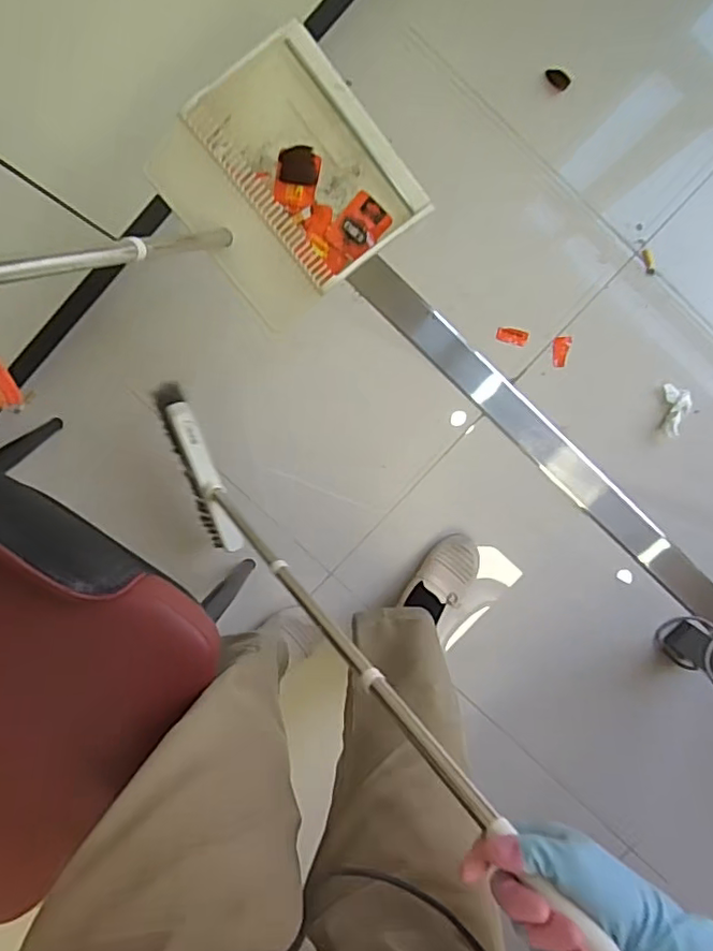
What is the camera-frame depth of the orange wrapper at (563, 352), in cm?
112.9
